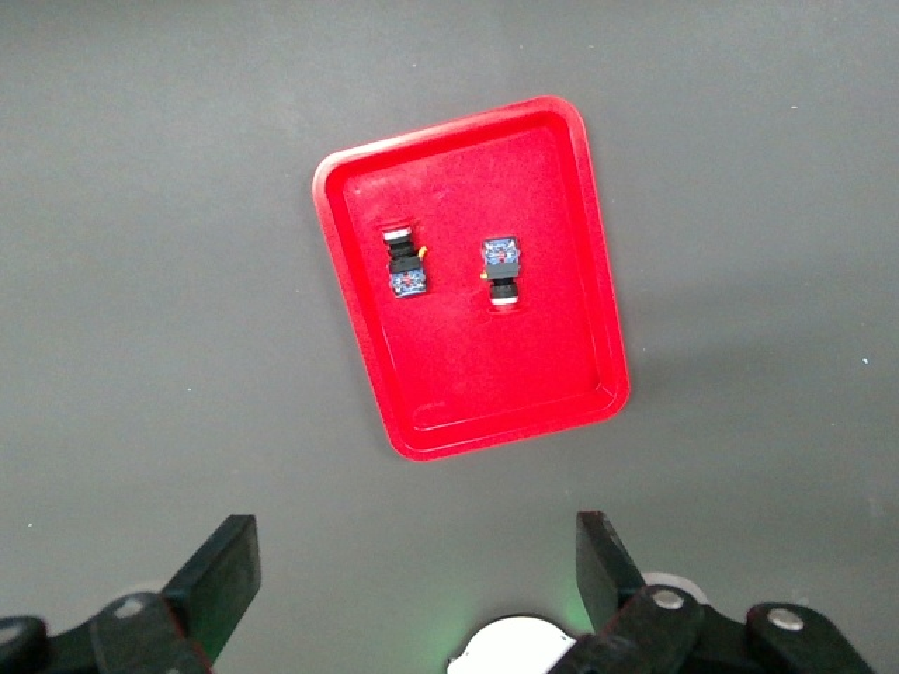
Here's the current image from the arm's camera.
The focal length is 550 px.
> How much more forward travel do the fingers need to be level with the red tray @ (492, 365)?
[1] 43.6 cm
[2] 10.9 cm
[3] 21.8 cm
1
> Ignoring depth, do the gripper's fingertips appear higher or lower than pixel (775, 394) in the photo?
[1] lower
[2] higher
1
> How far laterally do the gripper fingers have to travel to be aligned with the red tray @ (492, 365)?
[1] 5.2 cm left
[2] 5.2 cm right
2
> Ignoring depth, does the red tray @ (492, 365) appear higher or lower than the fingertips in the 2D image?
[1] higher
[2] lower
1
